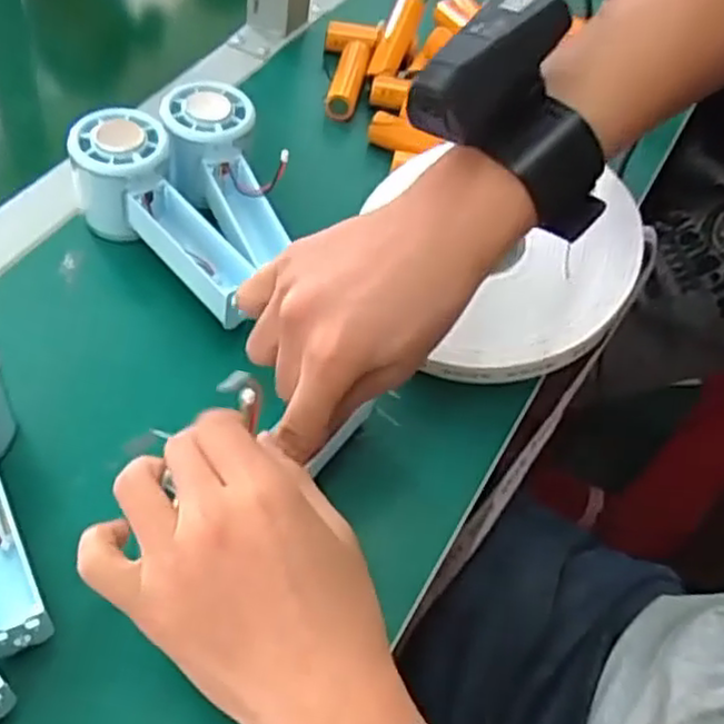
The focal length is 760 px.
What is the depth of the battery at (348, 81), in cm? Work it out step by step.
Edges: (359, 40), (335, 121)
Actual size ≈ 6.4 cm
Apparent size = √((359 - 335)² + (121 - 40)²) = 84 px
Distance from the camera = focal length · actual size / apparent size = 760 · 6.4 / 84 = 57.9 cm
